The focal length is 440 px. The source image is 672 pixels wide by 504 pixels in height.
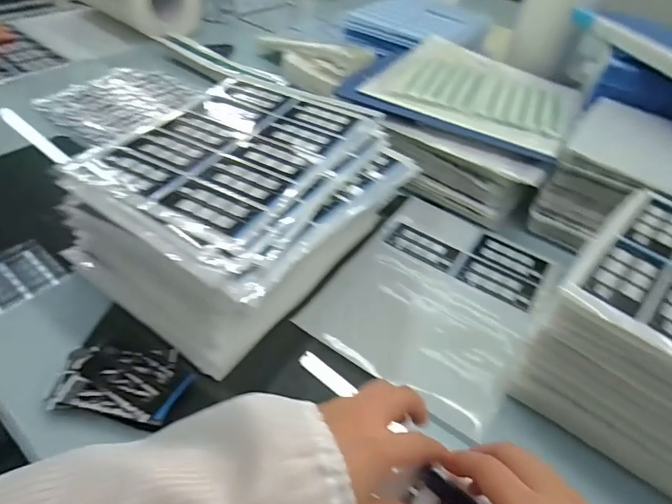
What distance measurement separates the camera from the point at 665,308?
0.34 metres

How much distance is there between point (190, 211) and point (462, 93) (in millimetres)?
428

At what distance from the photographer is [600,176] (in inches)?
19.96

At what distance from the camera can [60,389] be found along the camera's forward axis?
36.3 cm

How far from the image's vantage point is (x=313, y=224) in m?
0.41

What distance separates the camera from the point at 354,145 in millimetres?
487

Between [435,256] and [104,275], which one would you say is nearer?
[104,275]

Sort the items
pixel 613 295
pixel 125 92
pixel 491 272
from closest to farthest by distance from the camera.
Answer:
pixel 613 295 → pixel 491 272 → pixel 125 92

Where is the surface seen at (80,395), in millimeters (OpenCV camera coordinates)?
(-212, 120, 362)

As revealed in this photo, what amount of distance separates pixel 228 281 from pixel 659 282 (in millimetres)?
350

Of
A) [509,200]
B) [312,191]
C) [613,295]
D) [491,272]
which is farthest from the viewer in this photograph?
[509,200]

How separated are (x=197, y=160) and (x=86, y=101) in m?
0.38

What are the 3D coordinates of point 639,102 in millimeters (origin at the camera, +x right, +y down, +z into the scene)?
(426, -210, 612)

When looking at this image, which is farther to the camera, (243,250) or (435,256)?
(435,256)

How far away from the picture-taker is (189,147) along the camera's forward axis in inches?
18.27

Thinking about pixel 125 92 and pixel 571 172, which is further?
pixel 125 92

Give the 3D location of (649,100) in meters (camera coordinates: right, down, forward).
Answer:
(0.433, -0.210, 0.601)

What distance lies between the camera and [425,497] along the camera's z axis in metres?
0.30

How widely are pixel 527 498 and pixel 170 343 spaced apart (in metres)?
0.31

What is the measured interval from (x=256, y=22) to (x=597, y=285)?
1.00 meters

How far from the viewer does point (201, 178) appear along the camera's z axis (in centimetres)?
42.3

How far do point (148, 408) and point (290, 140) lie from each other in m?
0.30

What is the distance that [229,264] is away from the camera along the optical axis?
35.4 cm
